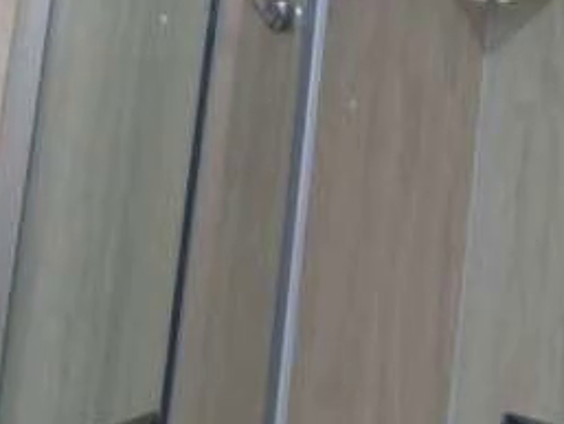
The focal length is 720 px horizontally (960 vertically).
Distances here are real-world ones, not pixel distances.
What distance is there between point (352, 146) and point (492, 225)? Tell me briefly. Approximately 310 mm.
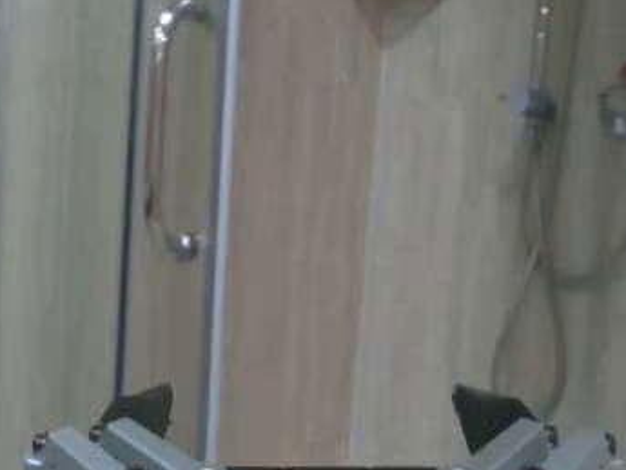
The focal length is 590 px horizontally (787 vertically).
What distance is there between point (436, 205) and point (39, 363)? Tell me briefly. Approximately 777 mm.
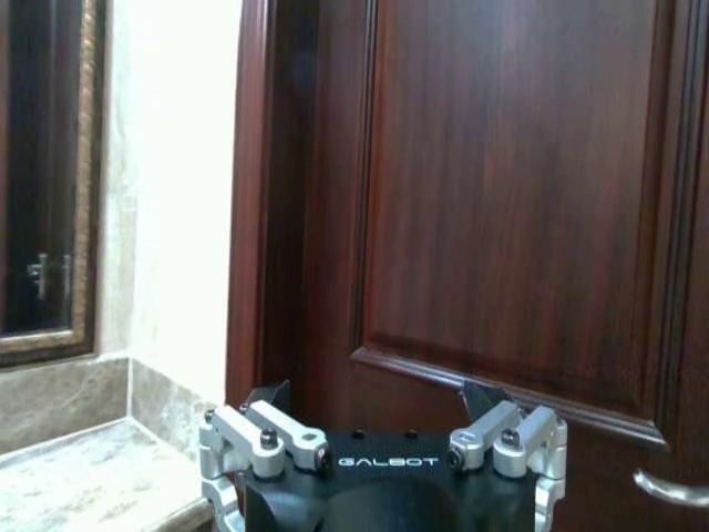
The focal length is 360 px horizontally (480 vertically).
What distance is there between point (98, 185) and point (52, 334)? Tell me briefly. Approximately 244 mm.
